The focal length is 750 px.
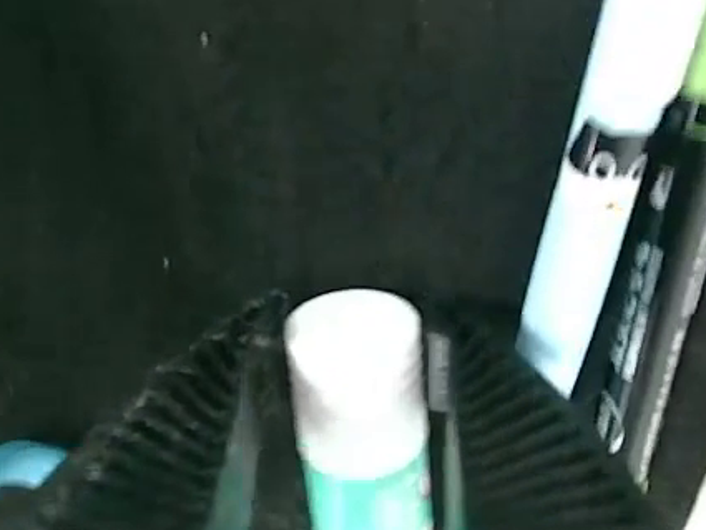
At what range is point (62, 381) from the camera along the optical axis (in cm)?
15.0

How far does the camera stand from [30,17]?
0.357 ft

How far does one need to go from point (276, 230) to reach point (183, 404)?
0.113ft

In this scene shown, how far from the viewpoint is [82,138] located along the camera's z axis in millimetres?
119

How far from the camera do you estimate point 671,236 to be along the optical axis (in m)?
0.113

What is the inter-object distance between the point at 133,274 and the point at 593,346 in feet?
0.267

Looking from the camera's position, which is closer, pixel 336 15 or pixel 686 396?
pixel 336 15

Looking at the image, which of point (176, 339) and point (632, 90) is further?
point (176, 339)

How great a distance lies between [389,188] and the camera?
0.394ft

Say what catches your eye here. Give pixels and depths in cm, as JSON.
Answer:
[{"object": "white cap", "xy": [359, 409], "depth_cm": 12.0}, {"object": "white pen", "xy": [628, 118], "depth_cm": 10.0}, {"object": "green-capped marker", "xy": [705, 168], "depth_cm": 10.6}]

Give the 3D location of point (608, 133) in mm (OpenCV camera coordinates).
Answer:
(35, -18, 103)

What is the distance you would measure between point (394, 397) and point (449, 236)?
0.028 m

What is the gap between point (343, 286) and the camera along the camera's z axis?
13.2 cm

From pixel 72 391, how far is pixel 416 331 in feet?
0.239

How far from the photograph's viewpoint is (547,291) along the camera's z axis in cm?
11.9

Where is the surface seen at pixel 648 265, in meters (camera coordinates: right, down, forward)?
(0.046, 0.000, 0.117)

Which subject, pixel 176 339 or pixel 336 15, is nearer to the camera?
pixel 336 15

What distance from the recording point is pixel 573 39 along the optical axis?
10.4cm
